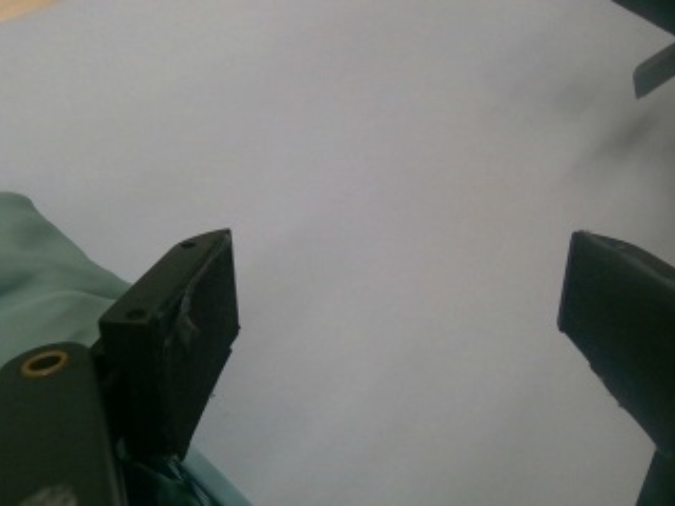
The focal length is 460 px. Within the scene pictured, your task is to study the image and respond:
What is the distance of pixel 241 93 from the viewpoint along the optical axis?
1.094 ft

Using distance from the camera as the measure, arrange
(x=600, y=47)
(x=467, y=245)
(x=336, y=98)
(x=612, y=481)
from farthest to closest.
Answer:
(x=600, y=47)
(x=336, y=98)
(x=467, y=245)
(x=612, y=481)

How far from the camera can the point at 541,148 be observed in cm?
35.7

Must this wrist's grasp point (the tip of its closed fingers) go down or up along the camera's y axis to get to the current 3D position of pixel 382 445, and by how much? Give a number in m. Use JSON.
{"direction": "down", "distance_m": 0.094}

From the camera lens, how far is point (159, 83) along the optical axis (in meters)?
0.326

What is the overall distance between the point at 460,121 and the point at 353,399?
23.5 cm

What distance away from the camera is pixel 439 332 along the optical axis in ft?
0.865

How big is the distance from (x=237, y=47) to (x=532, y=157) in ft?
0.806

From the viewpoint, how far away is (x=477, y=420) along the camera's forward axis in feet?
0.789

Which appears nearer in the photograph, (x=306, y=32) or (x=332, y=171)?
(x=332, y=171)

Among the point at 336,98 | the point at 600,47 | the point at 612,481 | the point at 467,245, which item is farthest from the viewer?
the point at 600,47

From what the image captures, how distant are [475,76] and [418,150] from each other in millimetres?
111

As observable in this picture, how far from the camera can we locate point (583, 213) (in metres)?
0.330

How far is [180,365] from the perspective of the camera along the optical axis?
0.073 metres

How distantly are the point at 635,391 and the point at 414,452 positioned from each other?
0.551 feet

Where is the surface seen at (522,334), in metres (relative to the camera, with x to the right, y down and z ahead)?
(0.111, 0.049, 0.271)

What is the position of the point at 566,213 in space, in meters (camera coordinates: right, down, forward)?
(0.167, -0.028, 0.327)

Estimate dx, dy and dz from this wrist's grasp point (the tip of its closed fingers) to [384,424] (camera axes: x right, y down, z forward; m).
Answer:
(0.011, 0.085, 0.121)

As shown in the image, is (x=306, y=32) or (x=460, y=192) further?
(x=306, y=32)

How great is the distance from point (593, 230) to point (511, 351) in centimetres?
12.5

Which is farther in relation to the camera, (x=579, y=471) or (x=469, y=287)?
(x=469, y=287)

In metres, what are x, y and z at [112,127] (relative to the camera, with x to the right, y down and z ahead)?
(-0.145, -0.081, 0.300)

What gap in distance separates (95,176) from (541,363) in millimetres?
288

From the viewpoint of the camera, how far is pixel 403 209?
30.5cm

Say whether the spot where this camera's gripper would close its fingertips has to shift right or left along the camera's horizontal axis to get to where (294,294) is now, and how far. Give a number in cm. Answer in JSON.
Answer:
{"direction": "left", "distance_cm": 3.8}

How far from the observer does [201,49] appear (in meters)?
0.350

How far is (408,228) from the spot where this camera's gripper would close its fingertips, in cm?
19.0
